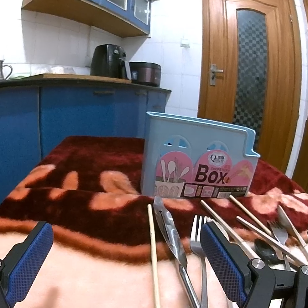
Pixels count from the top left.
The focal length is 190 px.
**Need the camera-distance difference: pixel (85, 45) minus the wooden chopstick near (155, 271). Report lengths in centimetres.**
approx. 113.6 cm

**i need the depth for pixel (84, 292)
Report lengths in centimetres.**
approx. 11.2 cm

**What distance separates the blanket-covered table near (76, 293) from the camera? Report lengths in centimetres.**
approx. 11.0 cm

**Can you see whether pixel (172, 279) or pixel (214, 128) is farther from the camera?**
pixel (214, 128)

